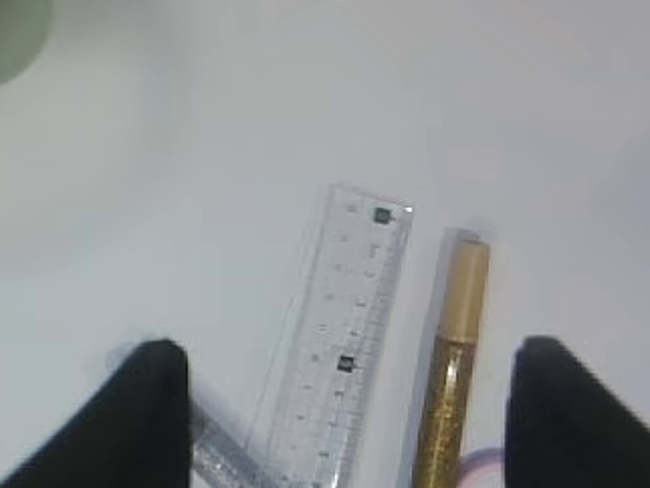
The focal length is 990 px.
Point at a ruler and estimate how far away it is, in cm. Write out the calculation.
Position in the image: (352, 285)
Edge pixels: (273, 422), (355, 442)
Apparent size = sqrt((355 - 273)**2 + (442 - 422)**2) = 84 px
Actual size ~ 2.8 cm
Depth = focal length * actual size / apparent size = 990 * 2.8 / 84 = 33.0 cm
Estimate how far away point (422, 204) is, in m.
0.33
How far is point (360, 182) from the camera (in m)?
0.33
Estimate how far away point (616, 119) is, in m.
0.33
